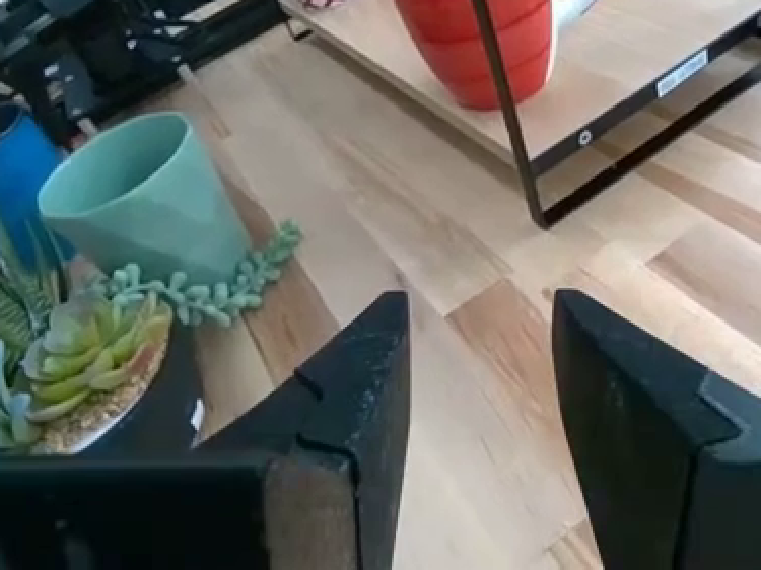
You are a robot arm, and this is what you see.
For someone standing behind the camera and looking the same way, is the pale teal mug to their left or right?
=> left
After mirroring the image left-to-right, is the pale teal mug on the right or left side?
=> right
